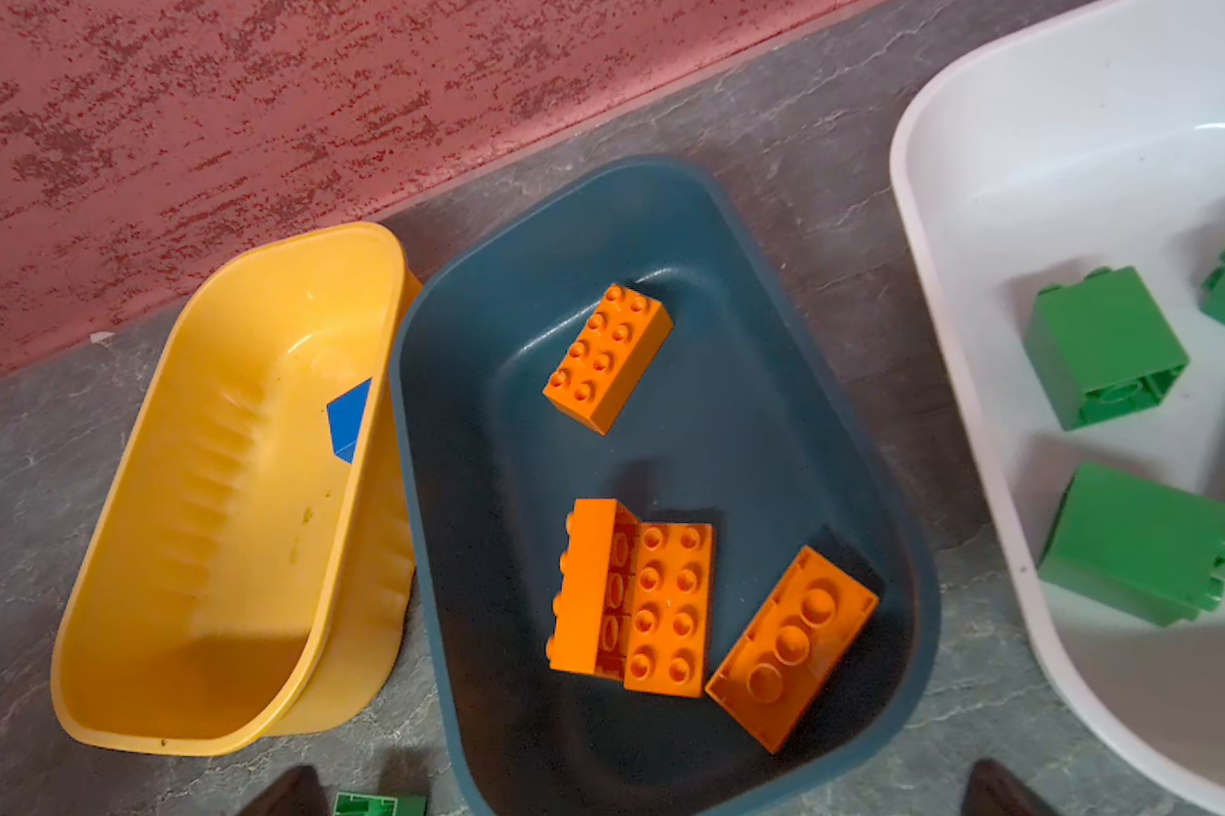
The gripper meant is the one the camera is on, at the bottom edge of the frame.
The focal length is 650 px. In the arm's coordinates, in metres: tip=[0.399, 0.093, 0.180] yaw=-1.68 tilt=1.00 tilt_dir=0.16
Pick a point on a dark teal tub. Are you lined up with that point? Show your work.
Dark teal tub: pixel (718, 435)
Where the gripper would land if it went straight down: (769, 802)
Offset right in the picture ≈ -0.020 m
Offset up in the picture ≈ 0.137 m
Picture right, in the arm's axes = (cos(yaw), sin(yaw)) = (cos(-1.68), sin(-1.68)) = (-0.109, -0.994)
Picture up, in the arm's axes = (-sin(yaw), cos(yaw)) = (0.994, -0.109)
Move = offset right · picture right + offset up · picture up = -0.020 · (-0.109, -0.994) + 0.137 · (0.994, -0.109) = (0.138, 0.005) m
Goal = tip + move = (0.399, 0.093) + (0.138, 0.005) = (0.537, 0.098) m
Length of the move = √(0.138² + 0.005²) = 0.138 m
Lined up (within 0.02 m)? 0.138 ≥ 0.02, so no
